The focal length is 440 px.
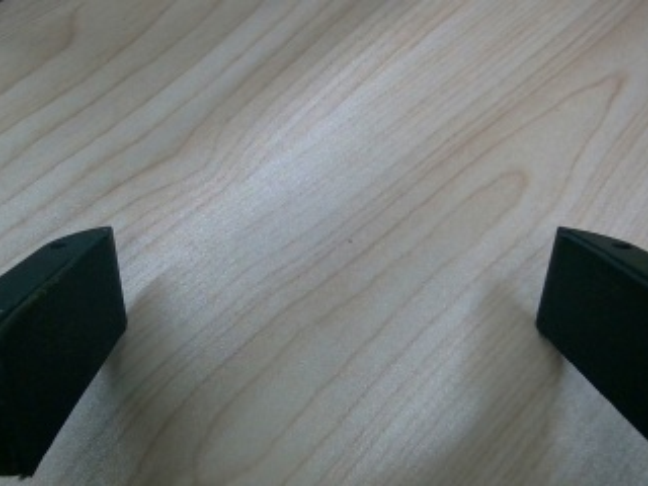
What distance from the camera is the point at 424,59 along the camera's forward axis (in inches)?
5.78

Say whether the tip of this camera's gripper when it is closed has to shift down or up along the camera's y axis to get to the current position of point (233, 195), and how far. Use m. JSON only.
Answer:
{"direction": "up", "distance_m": 0.020}

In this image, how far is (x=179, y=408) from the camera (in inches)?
3.75

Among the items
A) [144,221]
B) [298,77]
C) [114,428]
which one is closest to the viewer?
[114,428]

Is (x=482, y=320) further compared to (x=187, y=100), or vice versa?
(x=187, y=100)

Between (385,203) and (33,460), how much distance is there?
95 mm

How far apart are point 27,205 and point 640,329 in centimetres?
13.8

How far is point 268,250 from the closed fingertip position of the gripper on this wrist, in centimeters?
1.8

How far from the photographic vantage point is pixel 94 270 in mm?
77

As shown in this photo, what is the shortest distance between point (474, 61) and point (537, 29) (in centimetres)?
3.0

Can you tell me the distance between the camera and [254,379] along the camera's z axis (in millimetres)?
99

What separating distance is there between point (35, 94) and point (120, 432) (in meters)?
0.105

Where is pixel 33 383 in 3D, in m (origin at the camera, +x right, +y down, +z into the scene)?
(-0.042, 0.021, 0.061)

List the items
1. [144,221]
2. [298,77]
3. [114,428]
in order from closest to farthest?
[114,428]
[144,221]
[298,77]

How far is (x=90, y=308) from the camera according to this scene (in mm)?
75

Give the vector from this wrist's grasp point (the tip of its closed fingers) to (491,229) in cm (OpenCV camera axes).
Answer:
(4.2, -1.0, 0.8)

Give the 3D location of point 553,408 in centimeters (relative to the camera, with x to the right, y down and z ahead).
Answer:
(5.1, 3.7, 10.2)

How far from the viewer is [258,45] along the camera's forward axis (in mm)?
144

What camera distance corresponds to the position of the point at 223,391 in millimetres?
97

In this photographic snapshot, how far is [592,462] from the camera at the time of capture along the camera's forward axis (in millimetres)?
98

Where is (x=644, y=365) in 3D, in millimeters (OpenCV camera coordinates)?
(50, 19, 72)

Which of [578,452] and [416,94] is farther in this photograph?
[416,94]

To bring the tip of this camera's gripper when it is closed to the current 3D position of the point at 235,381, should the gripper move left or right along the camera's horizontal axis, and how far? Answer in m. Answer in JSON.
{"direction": "left", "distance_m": 0.023}

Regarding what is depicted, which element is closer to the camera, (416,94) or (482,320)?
(482,320)

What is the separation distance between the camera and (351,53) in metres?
0.146

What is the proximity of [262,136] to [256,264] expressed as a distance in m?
0.041

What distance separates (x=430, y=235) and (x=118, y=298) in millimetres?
78
